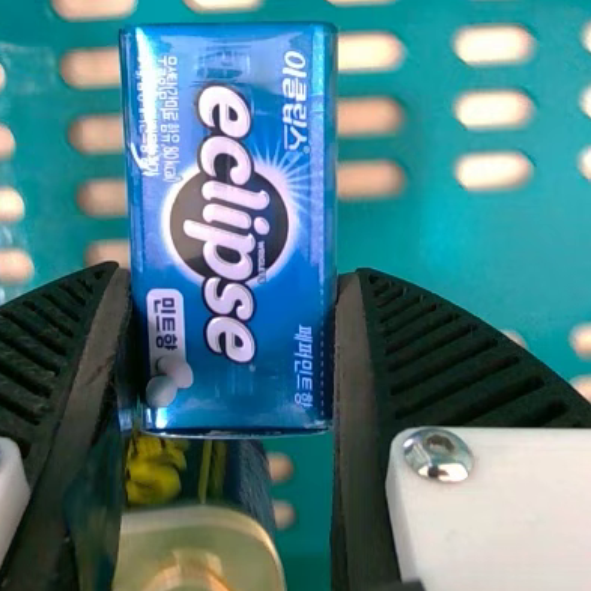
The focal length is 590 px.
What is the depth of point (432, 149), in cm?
17.0
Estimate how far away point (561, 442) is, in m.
0.068
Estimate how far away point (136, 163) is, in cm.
10.7
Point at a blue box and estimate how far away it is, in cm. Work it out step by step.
Pixel: (230, 104)
Endpoints: (227, 25), (232, 434)
Span in pixels = √((232 − 227)² + (434 − 25)²) = 409 px
Actual span ≈ 7.7 cm
Depth = focal length × actual span / span in pixels = 590 × 7.7 / 409 = 11.1 cm
